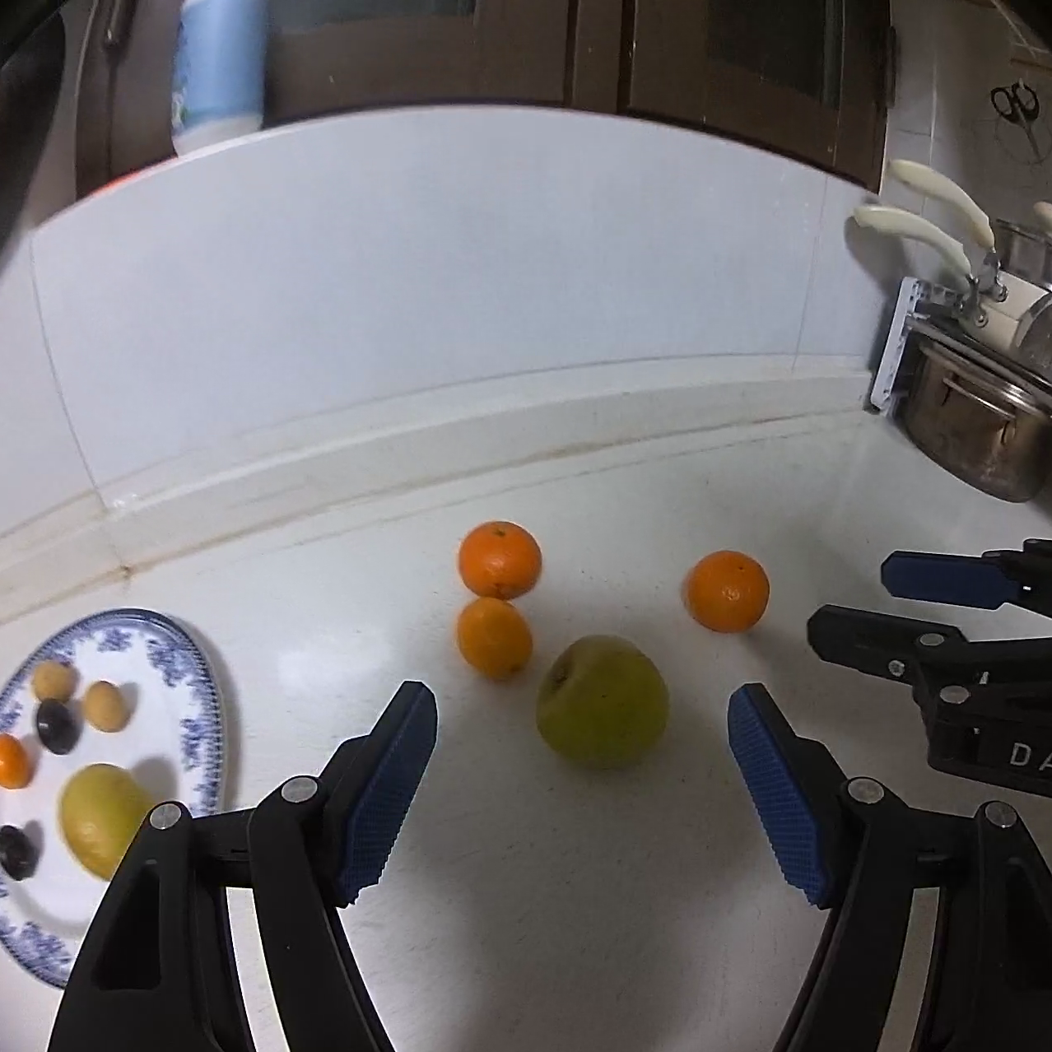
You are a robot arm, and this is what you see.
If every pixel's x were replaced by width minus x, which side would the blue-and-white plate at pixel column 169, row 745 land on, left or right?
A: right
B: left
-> A
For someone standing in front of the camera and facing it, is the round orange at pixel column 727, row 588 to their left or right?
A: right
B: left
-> B
